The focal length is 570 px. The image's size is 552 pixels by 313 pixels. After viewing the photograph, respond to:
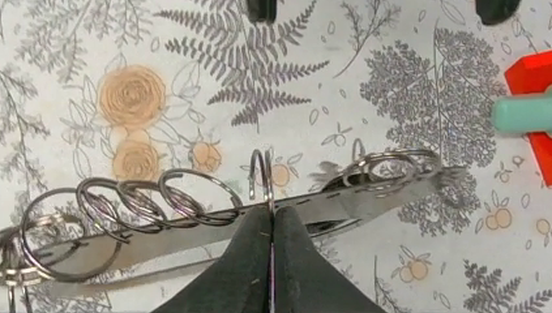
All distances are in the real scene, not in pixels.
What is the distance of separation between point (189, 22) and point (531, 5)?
8.72 inches

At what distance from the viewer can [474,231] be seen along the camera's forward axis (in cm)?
32.6

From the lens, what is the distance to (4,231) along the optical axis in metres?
0.308

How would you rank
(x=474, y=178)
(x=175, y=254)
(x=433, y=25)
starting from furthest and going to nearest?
(x=433, y=25) > (x=474, y=178) > (x=175, y=254)

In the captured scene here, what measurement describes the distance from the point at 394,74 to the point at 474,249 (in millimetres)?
114

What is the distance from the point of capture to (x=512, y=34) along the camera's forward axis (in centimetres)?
35.9

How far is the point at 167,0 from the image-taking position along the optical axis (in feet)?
1.152

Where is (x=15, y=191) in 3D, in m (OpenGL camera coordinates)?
(-0.147, -0.019, -0.316)

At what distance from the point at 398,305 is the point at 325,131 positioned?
108 mm

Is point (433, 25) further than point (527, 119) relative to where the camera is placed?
Yes

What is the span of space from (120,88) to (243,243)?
243mm

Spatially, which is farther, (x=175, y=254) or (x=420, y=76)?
(x=420, y=76)

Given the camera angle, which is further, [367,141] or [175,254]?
[367,141]

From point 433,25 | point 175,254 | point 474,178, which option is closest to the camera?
point 175,254

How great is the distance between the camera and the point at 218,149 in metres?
0.329

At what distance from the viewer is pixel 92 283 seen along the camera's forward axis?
307mm

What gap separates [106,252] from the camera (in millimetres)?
310

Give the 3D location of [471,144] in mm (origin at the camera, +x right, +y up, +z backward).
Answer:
(118, 8, -339)

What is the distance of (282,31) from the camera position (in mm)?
350

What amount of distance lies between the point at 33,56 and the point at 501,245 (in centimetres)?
29.8

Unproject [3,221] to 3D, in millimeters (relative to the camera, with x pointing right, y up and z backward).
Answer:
(-151, -36, -312)

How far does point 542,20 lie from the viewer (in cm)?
36.3

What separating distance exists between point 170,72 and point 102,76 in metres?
0.040
